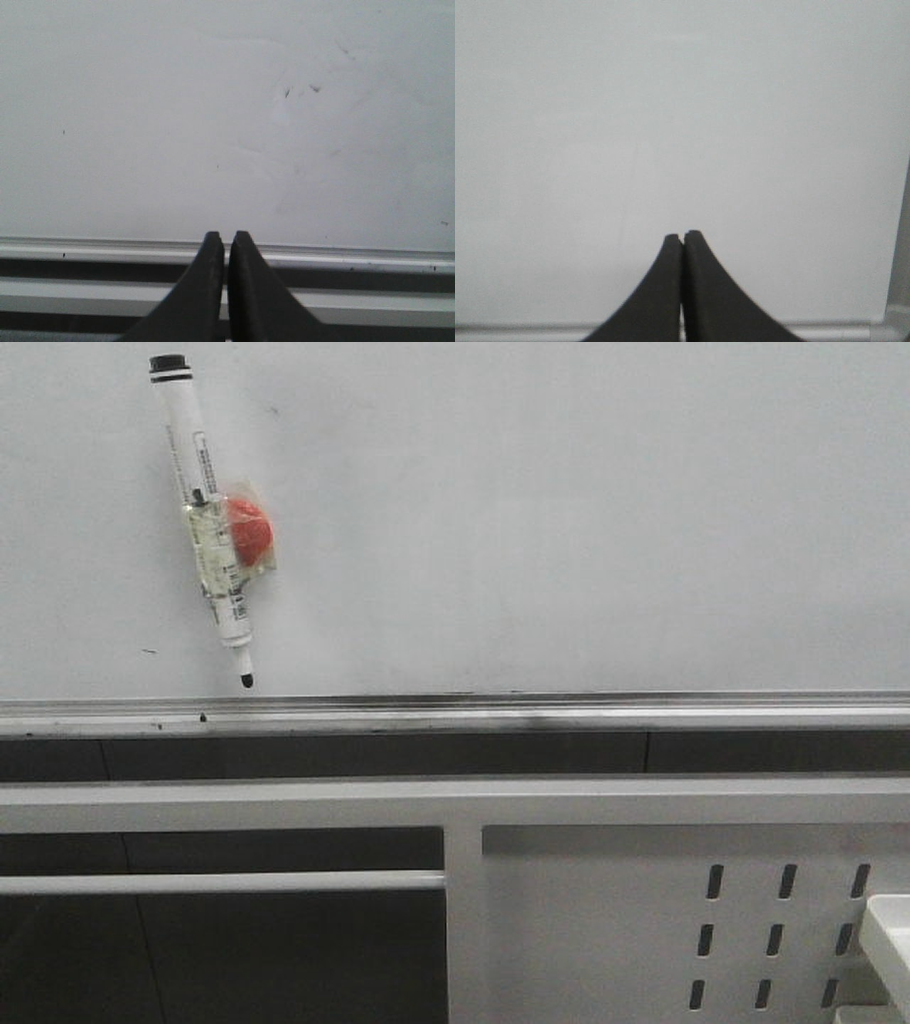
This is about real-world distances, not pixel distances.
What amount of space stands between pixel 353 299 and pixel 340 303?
0.038ft

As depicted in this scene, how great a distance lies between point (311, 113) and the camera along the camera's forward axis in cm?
22.7

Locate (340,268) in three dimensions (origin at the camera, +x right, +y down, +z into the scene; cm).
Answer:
(8.8, 8.7, 27.5)

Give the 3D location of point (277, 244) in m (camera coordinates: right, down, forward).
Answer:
(0.038, 0.068, 0.271)

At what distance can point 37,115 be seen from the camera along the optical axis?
0.231 metres

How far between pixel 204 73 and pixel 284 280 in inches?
7.17

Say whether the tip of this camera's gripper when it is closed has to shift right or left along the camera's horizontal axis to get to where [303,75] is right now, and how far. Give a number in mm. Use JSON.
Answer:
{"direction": "right", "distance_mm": 47}

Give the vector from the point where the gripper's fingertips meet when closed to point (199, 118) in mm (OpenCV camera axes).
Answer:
(-18, -58, 114)

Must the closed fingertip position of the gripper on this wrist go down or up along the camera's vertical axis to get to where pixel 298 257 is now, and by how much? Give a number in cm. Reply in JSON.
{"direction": "down", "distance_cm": 4.5}

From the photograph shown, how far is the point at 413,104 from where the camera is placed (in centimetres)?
22.3

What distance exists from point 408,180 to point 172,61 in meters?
0.178

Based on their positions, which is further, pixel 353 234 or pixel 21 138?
pixel 353 234

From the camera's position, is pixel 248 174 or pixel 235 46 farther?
pixel 248 174

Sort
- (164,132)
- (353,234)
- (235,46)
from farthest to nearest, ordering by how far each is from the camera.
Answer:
(353,234) > (164,132) > (235,46)

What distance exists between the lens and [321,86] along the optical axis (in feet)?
0.722

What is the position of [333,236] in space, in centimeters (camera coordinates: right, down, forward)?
(8.0, 6.0, 26.6)

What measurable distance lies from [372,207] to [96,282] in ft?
0.755

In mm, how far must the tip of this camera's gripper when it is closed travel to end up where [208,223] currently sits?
150

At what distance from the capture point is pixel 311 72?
0.711ft

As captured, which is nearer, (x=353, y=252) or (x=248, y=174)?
(x=248, y=174)

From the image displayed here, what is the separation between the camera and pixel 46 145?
0.787 feet

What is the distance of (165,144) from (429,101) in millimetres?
172

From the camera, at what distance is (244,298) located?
7.7 centimetres

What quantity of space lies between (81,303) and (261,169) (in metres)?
0.191

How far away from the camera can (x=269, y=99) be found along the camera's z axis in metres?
0.224

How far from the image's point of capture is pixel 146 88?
0.223 m

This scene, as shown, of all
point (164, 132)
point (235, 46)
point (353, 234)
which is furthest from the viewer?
point (353, 234)
